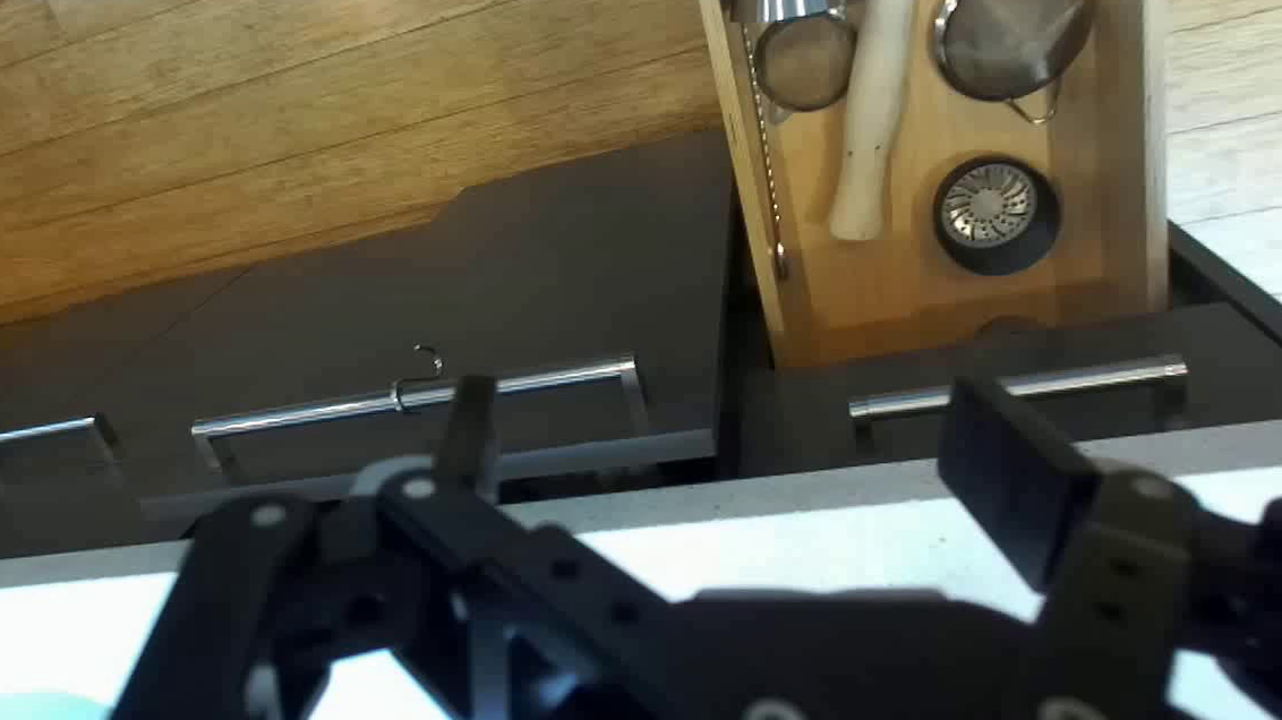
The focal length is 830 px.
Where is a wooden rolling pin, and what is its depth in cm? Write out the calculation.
Pixel: (881, 83)
Edges: (852, 72), (906, 81)
Apparent size = √((906 - 852)² + (81 - 72)²) = 55 px
Physical size ≈ 3.8 cm
Depth = focal length · physical size / apparent size = 830 · 3.8 / 55 = 57.3 cm
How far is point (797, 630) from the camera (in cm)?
9.2
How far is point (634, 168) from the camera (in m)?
0.990
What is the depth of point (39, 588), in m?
0.562
